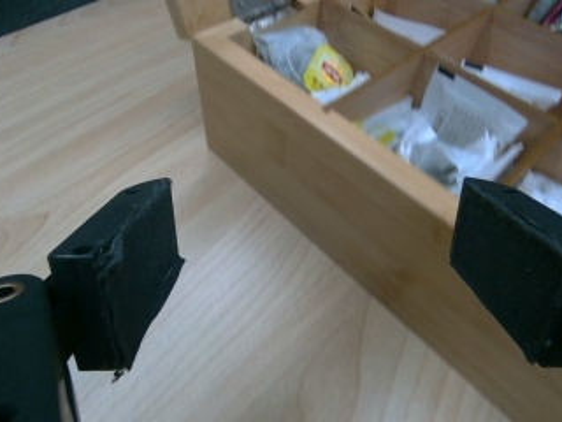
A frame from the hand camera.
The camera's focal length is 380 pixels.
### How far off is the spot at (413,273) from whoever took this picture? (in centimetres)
15.2

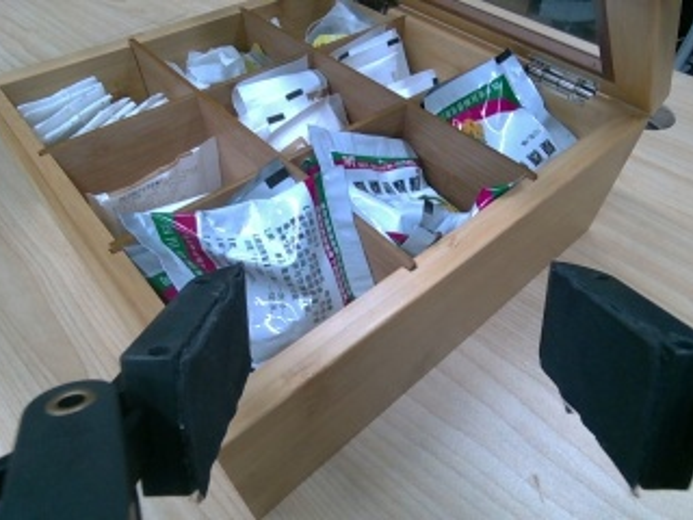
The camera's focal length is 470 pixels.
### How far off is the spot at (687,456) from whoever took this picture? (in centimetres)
6.7

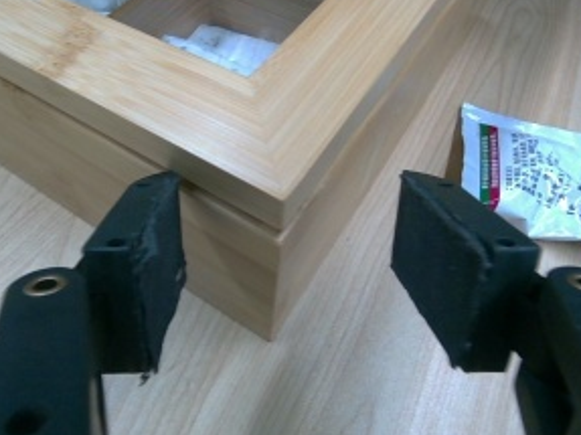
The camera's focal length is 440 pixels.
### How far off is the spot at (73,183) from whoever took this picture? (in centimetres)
14.8

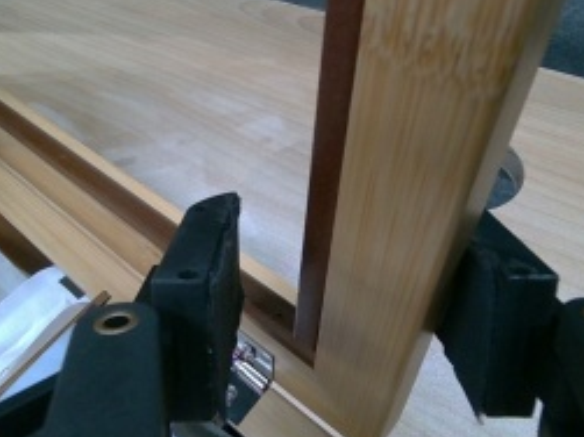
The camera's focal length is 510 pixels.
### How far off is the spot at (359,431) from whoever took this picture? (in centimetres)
10.5

